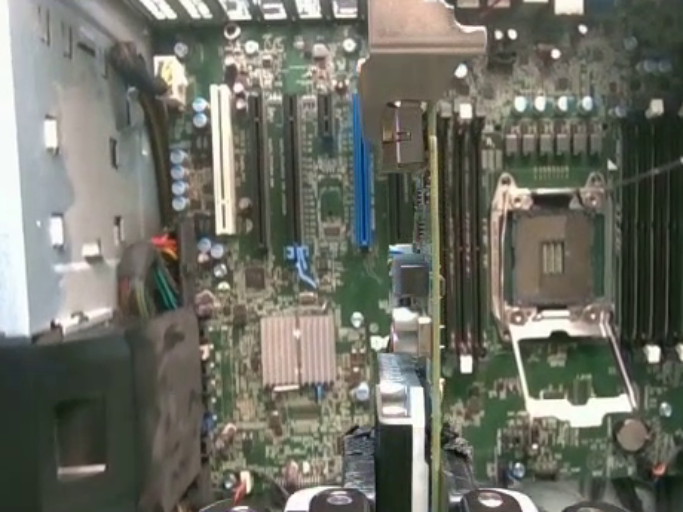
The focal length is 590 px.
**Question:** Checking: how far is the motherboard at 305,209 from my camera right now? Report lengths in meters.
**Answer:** About 0.357 meters from the camera.

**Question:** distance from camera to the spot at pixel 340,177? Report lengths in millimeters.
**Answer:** About 357 millimeters from the camera.

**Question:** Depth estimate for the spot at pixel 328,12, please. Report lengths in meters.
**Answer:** Its depth is about 0.341 meters.

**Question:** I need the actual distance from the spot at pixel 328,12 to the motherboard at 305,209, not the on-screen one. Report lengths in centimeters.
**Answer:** My estimate is 11.4 centimeters.

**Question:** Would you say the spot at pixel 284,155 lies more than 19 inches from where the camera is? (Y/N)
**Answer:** N.

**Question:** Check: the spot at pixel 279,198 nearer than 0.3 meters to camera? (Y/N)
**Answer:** N.

